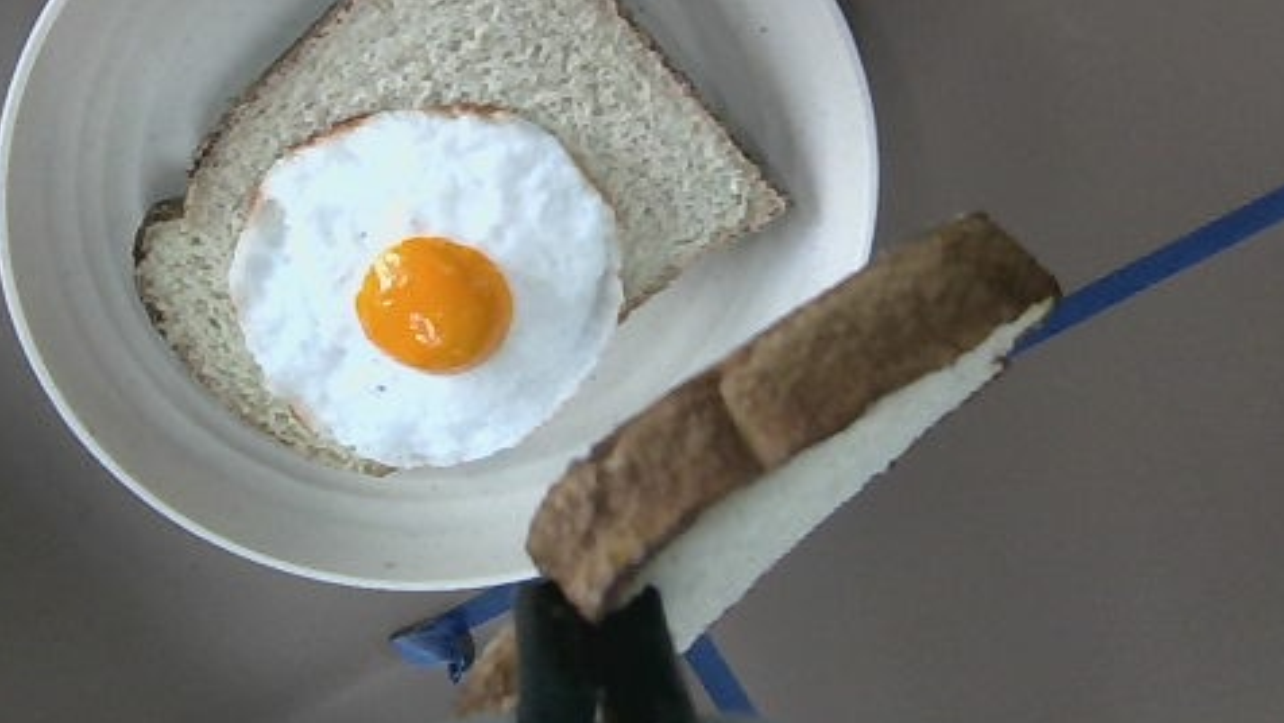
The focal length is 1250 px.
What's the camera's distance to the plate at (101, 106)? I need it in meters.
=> Roughly 0.272 meters.
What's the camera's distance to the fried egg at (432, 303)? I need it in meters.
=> Roughly 0.282 meters.
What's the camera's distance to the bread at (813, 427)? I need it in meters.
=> Roughly 0.153 meters.
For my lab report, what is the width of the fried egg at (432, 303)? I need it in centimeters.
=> It's about 8.9 centimeters across.
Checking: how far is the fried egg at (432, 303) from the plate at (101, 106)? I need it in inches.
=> 3.3 inches or so.
